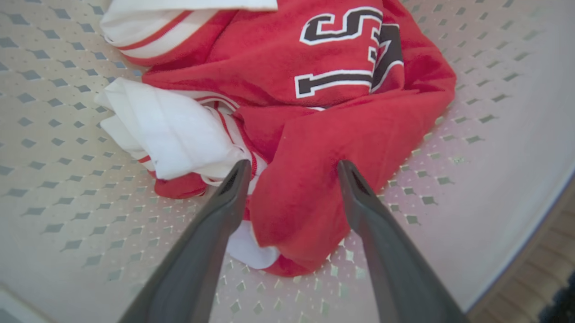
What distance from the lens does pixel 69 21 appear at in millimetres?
114

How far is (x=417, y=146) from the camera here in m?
0.127

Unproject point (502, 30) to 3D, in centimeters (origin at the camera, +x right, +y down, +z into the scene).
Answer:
(11.3, -6.4, 10.8)

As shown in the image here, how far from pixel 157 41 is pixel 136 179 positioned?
0.328ft

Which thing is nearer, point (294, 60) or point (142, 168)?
point (294, 60)

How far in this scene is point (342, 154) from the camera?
4.43 inches

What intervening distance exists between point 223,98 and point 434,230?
13.7cm

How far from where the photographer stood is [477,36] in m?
0.121

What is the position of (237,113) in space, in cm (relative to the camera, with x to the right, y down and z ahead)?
(-3.5, -2.8, 15.3)

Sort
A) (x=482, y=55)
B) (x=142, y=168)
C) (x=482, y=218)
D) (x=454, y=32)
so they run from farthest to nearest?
(x=142, y=168) > (x=454, y=32) > (x=482, y=55) > (x=482, y=218)

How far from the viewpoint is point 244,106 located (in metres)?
0.148

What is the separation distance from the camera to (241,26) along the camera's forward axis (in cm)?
13.0

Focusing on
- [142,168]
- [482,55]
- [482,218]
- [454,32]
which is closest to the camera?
[482,218]

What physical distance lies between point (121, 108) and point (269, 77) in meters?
0.095

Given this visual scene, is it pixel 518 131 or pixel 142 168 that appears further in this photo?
pixel 142 168

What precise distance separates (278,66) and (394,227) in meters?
0.100

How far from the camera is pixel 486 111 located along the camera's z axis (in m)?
0.101

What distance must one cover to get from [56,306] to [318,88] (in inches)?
6.12

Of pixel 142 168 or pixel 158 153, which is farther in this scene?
pixel 142 168

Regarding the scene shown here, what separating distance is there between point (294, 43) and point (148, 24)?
0.282 ft

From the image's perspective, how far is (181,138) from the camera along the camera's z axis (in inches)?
5.09

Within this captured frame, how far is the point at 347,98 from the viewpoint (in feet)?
0.406

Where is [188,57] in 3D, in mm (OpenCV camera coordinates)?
(-63, -62, 139)
